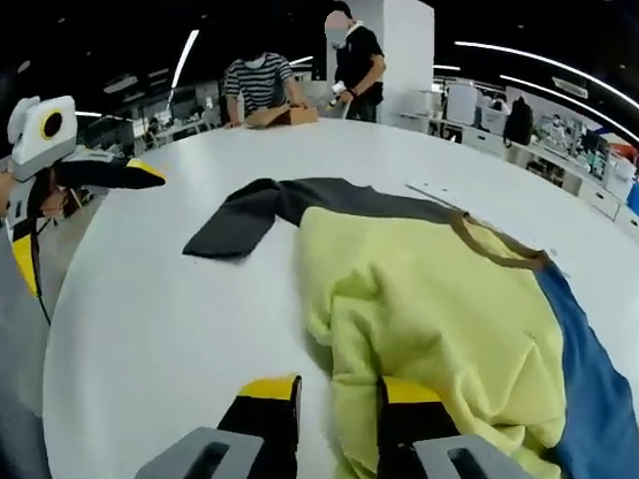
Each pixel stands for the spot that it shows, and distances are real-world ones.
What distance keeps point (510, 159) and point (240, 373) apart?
2564 millimetres

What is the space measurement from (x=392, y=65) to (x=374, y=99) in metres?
1.457

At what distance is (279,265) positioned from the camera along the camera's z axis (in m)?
0.200

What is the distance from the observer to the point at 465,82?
1612mm

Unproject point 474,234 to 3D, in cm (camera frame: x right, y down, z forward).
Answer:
(17.7, -1.0, 24.0)

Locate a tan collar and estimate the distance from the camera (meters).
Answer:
(496, 246), 0.220 meters

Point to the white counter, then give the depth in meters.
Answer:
(152, 346), 0.137 meters

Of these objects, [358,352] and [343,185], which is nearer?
[358,352]

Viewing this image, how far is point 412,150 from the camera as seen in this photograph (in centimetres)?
59.6

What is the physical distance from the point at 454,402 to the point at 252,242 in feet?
0.678

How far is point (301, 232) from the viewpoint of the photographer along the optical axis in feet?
0.758

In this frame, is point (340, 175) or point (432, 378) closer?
point (432, 378)

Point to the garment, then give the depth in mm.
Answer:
(440,310), 123 mm

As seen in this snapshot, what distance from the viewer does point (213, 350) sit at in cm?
13.5

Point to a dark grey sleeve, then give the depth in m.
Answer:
[238,219], 0.274 m

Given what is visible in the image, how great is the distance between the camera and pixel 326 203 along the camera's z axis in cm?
29.2

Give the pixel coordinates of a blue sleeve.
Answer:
(601,413)

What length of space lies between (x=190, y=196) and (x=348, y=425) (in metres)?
0.411

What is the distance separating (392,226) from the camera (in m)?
0.232

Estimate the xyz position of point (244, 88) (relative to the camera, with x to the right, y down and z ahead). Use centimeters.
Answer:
(-52.8, -106.2, 140.9)

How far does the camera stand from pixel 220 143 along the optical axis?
837 millimetres

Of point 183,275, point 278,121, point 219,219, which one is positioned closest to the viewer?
point 183,275
